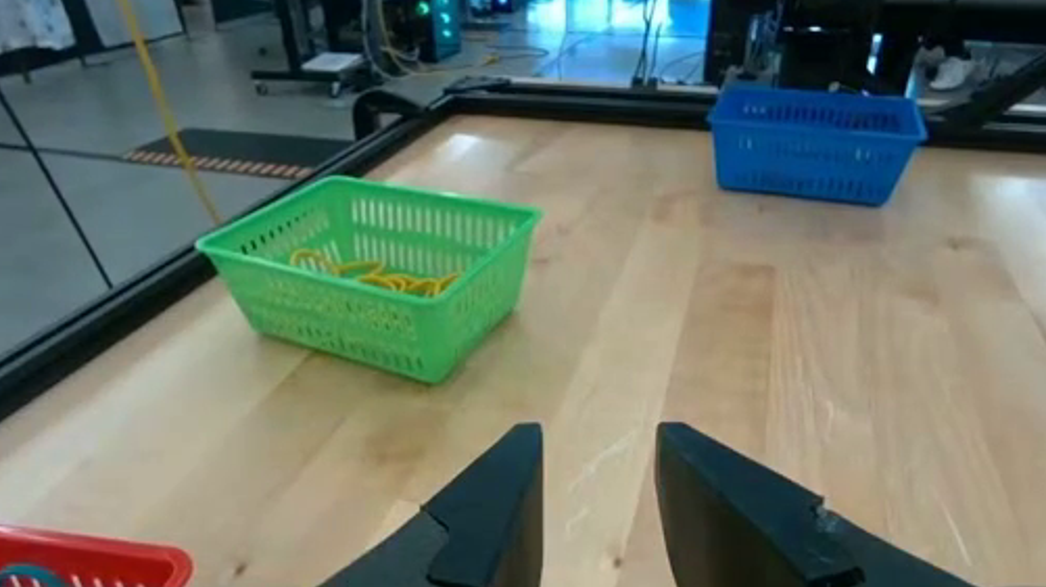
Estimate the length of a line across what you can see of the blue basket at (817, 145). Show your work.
Actual size: about 13.8 cm
Edges: (713, 136), (911, 153)
Size in the image = sqrt((911 - 713)^2 + (153 - 136)^2) = 199 px
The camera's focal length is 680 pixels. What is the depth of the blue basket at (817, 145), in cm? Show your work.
Distance = focal length * actual size / size in the image = 680 * 13.8 / 199 = 47.2 cm
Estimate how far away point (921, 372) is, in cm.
33.6
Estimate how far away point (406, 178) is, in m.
0.58
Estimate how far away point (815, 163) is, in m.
0.50
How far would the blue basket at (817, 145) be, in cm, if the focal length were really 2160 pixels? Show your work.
Distance = focal length * actual size / size in the image = 2160 * 13.8 / 199 = 149.8 cm
